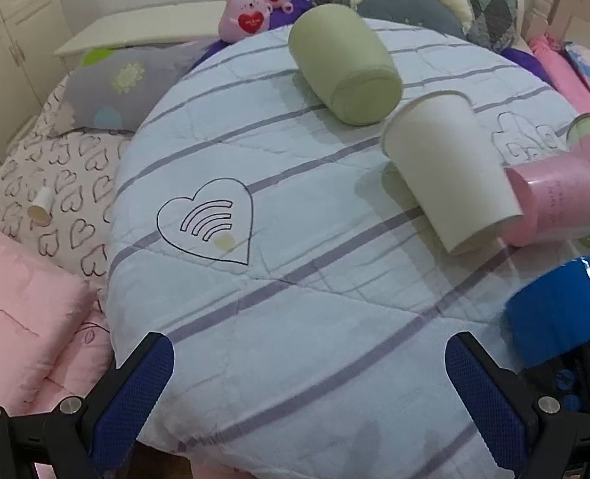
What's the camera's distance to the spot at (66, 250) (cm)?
About 69 cm.
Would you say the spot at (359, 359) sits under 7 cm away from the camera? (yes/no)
No.
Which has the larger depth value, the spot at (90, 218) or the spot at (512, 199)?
The spot at (90, 218).
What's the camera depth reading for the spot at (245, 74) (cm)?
About 30 cm.
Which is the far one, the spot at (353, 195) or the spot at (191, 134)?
The spot at (191, 134).
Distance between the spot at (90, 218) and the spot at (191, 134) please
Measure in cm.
About 66 cm.
